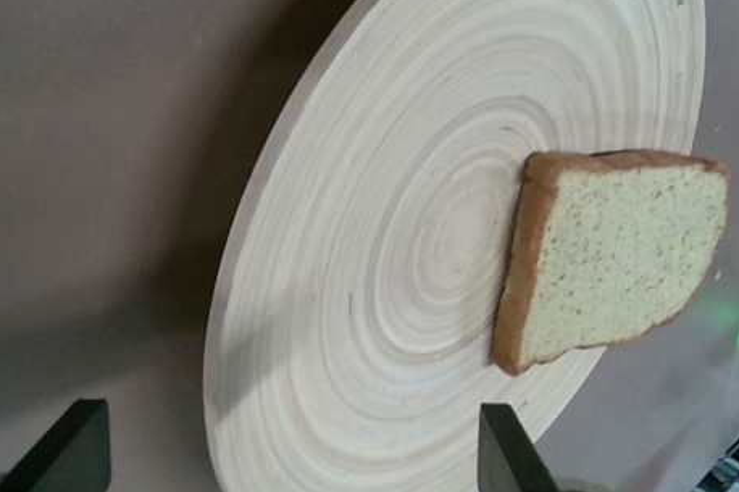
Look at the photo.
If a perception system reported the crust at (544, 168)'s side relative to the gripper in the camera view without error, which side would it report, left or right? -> right
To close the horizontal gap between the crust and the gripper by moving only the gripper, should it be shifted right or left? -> right
